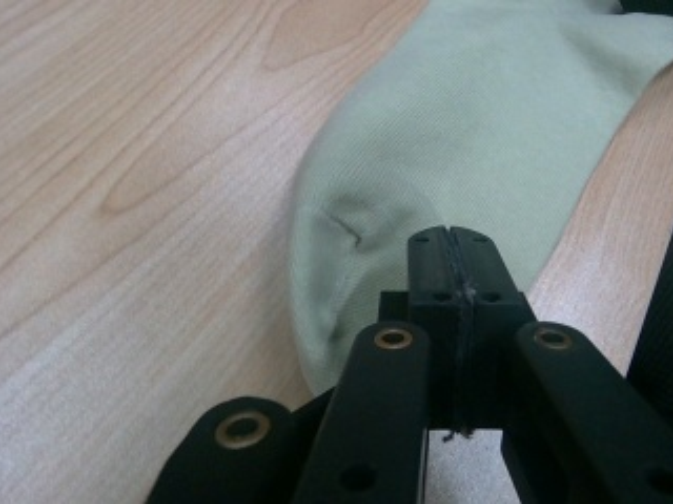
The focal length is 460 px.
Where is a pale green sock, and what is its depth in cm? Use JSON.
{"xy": [461, 141], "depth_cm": 12.9}
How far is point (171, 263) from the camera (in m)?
0.103
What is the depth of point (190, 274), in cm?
10.3
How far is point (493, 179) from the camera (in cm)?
12.8
